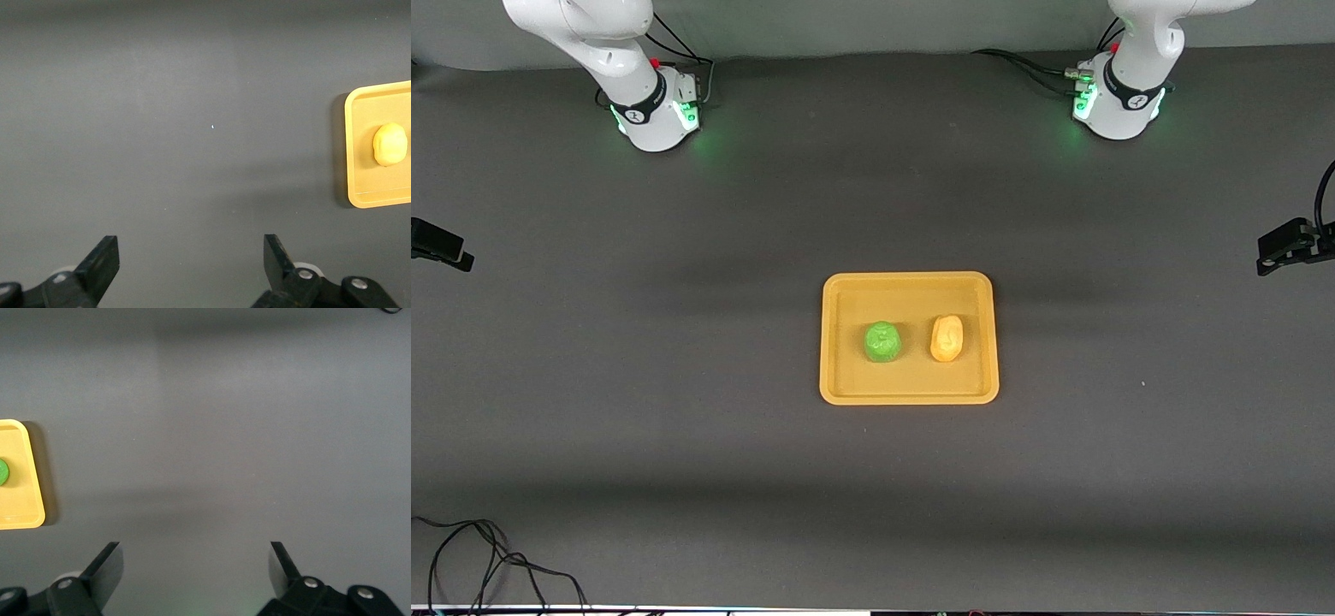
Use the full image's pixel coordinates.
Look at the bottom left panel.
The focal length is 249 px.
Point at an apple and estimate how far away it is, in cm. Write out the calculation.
Pixel: (3, 473)
Endpoints: (4, 461), (4, 483)
Size in pixels = 483 - 461 = 22 px
Physical size ~ 5.1 cm
Depth = focal length * physical size / size in pixels = 249 * 5.1 / 22 = 57.7 cm
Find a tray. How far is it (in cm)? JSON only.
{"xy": [26, 494], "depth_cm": 61.9}
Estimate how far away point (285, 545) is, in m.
0.618
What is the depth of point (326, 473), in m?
0.578
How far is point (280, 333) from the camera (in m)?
0.524
